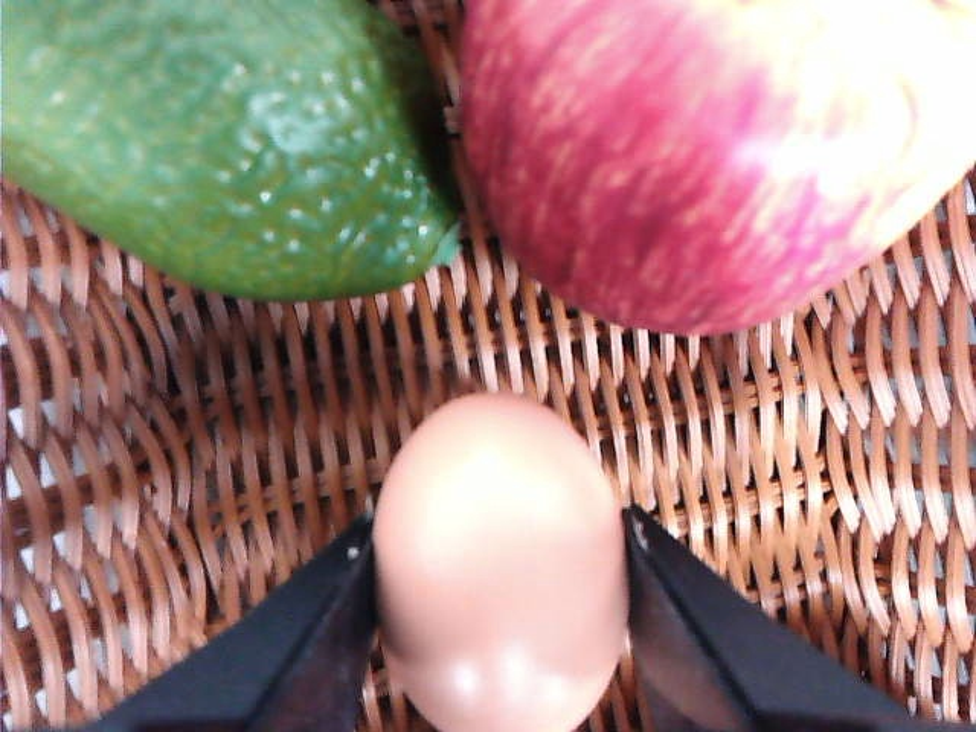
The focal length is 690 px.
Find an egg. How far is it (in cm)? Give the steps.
Position in the image: (499, 526)
Endpoints: (377, 563), (624, 563)
Span in pixels = 624 - 377 = 247 px
Actual span ≈ 3.8 cm
Distance from the camera = focal length * actual span / span in pixels = 690 * 3.8 / 247 = 10.6 cm
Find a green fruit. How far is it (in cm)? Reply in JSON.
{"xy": [252, 144], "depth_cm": 8.9}
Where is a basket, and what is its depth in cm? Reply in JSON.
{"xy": [194, 435], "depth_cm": 13.7}
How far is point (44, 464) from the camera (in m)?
0.118
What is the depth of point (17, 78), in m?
0.083
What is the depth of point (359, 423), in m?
0.139
